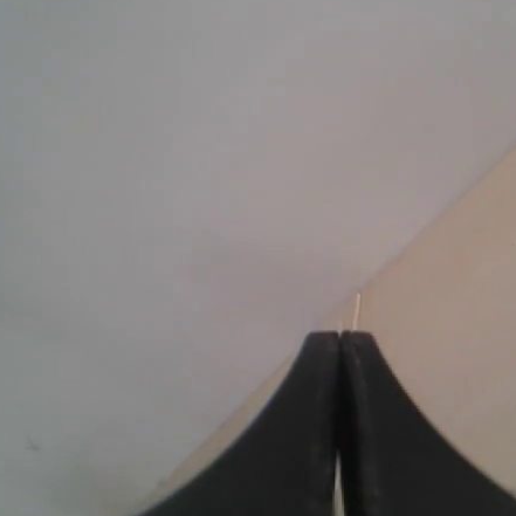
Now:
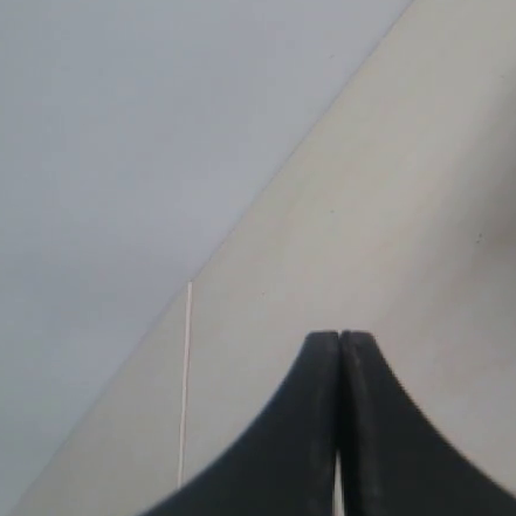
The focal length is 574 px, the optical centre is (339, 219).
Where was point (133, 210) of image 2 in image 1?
[319, 218]
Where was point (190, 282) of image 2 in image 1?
[358, 293]
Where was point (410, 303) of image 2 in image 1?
out of view
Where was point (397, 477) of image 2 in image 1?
on the gripper
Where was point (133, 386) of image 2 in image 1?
hidden
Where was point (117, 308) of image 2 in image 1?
[291, 307]
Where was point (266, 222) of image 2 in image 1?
[443, 246]
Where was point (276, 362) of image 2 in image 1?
[449, 390]
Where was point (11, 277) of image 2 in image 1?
[208, 265]
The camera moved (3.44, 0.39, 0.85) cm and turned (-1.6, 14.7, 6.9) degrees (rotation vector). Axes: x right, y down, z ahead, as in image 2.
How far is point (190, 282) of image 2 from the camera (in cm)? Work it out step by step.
Same point in image 1: (358, 293)
Lens distortion: small
Without the rotation = (358, 293) rotated by (1.6, -14.7, -6.9) degrees = (217, 284)
Parallax in x = 217 - 190 = 27 px
Pixels from centre = 217 - 339 = -122 px
Depth = (focal length · move right - pixels from centre · move ahead) / parallax = (574 · 3.44 - (-122) · 0.85) / 27 = (1974.56 - (-103.7)) / 27 = 2078.26 / 27 = 77.0 cm
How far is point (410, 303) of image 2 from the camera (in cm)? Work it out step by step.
Same point in image 1: out of view, so can't triangulate
Depth by eye ≈ 38.4 cm
